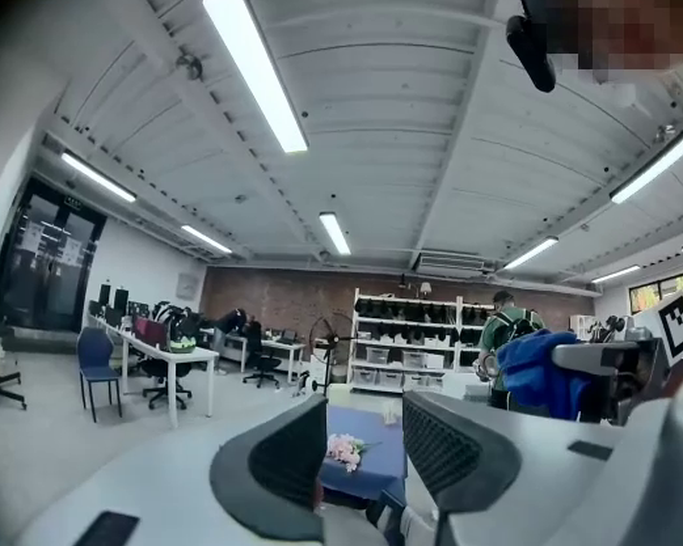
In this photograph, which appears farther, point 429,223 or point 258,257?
point 258,257

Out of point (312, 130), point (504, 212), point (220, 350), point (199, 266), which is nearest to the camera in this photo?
point (312, 130)

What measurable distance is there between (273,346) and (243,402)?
1.592m

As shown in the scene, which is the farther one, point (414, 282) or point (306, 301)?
point (306, 301)

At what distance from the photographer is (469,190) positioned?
1993mm

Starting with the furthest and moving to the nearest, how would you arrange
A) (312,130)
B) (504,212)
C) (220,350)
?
(220,350) > (504,212) > (312,130)

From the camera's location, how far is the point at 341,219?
314.2 cm

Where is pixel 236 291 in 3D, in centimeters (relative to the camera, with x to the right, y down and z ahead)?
(-281.8, 44.4, 506.0)

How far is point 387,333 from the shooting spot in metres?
3.443

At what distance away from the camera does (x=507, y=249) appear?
2.954 metres

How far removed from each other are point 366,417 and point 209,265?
6135 mm

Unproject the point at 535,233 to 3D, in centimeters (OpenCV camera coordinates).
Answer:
(304.8, -73.5, 229.2)

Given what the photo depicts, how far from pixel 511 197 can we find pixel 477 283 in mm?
2405

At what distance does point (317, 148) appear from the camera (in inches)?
73.83

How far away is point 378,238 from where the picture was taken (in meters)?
3.597

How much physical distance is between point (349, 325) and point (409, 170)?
10.175 ft

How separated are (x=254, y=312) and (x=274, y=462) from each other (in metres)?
5.280

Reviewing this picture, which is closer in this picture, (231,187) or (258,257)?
(231,187)

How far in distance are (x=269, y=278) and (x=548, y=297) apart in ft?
22.573

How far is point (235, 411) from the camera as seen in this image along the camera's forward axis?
78.24 inches

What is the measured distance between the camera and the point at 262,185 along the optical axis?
2277 mm

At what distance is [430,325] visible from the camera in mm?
3230

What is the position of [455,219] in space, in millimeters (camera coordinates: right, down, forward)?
(1636, -826, 2579)
